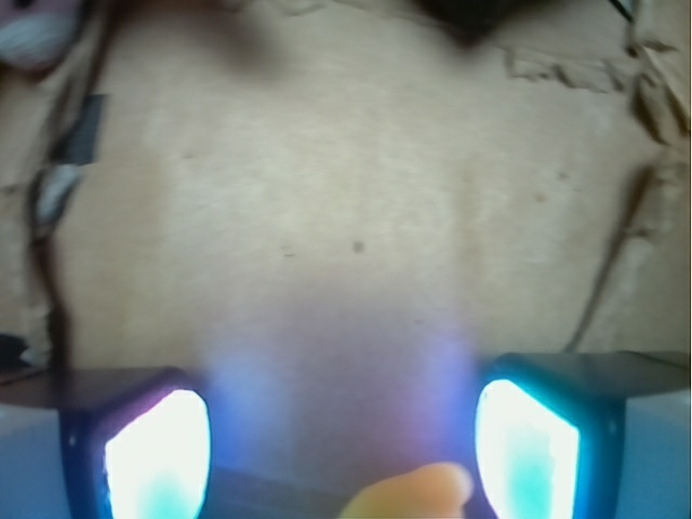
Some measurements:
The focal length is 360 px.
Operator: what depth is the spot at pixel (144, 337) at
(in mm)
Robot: 68 millimetres
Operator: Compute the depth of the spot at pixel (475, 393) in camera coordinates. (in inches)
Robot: 2.6 inches
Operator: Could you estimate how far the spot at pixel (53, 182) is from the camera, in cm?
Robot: 6.7 centimetres
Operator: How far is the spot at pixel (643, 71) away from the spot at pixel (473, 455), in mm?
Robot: 83 millimetres
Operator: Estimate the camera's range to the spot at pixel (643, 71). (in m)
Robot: 0.063 metres
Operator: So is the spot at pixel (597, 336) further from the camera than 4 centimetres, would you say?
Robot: Yes
